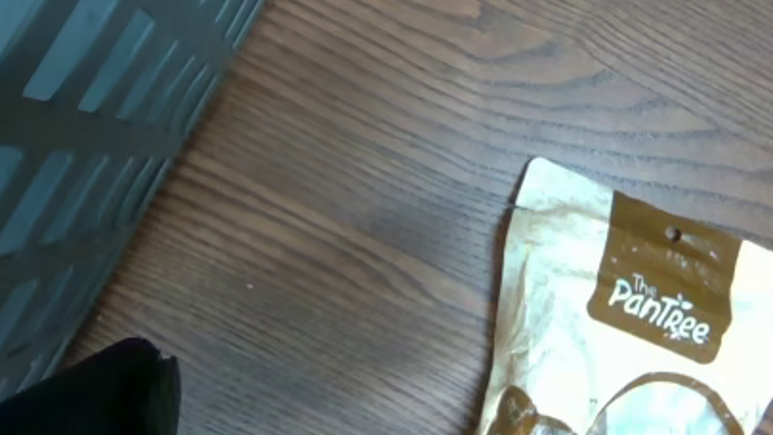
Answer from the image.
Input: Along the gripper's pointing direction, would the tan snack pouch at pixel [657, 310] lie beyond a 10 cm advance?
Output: Yes
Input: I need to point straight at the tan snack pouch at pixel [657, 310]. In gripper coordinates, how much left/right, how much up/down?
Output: To line the gripper up with the tan snack pouch at pixel [657, 310] in its own frame, it should move 8.6 cm right and 11.1 cm down.
